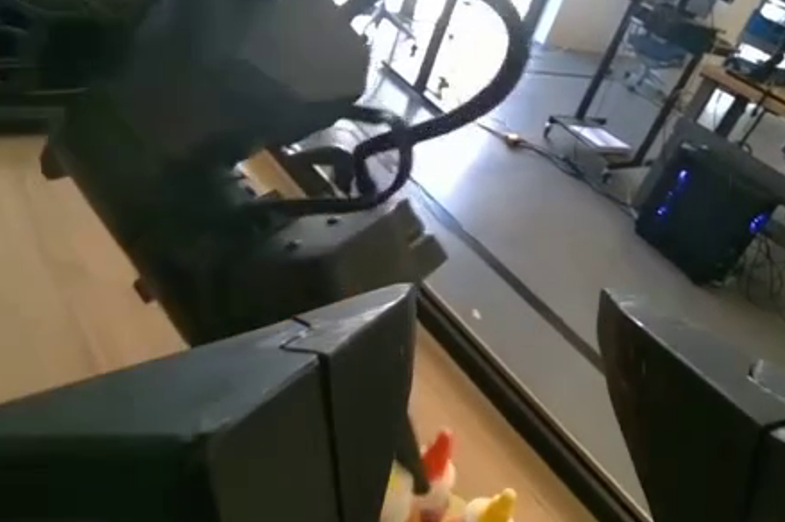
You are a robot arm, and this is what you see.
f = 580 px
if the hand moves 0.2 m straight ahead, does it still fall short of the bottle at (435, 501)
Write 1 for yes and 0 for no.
0
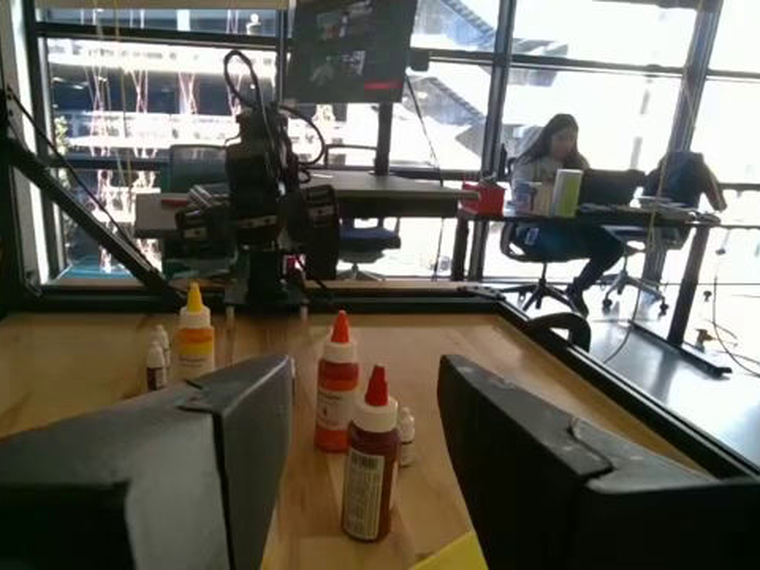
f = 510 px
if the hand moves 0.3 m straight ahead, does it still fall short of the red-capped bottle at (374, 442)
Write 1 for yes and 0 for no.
0
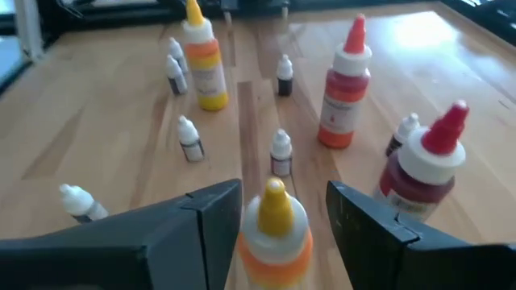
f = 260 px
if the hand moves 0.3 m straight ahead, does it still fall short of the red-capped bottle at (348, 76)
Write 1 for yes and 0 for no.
0
